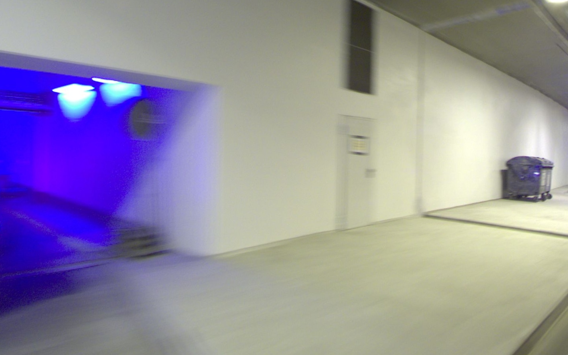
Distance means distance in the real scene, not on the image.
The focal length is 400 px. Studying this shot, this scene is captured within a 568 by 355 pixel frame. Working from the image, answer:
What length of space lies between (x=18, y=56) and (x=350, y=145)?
5.32 metres

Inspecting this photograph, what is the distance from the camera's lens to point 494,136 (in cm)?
1309

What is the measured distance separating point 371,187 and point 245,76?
3649mm

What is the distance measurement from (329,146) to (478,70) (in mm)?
7440

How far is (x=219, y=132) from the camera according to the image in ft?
17.4

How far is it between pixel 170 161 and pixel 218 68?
1.64 metres

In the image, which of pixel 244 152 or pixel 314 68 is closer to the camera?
pixel 244 152

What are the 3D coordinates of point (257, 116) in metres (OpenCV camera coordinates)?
(-0.40, -0.86, 5.78)

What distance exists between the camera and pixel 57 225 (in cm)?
769

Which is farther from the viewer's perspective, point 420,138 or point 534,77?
point 534,77

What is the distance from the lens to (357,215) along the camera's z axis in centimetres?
763

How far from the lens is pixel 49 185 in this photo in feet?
32.9

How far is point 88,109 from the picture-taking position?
816 cm

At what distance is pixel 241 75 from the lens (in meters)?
5.54

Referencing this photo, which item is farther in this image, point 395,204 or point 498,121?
point 498,121

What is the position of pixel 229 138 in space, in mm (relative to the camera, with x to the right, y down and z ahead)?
(-758, -517, 5431)

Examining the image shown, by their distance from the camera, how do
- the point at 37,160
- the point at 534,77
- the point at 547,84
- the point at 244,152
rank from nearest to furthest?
the point at 244,152 → the point at 37,160 → the point at 534,77 → the point at 547,84

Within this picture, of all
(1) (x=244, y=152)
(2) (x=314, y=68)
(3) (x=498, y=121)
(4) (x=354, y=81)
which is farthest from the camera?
(3) (x=498, y=121)

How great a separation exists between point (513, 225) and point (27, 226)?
9989 mm

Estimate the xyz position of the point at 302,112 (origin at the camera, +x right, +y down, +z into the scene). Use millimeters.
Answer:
(291, -1028, 6491)

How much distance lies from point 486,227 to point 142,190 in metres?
6.39

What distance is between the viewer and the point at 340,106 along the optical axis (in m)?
7.16

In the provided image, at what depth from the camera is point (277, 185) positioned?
6163 millimetres
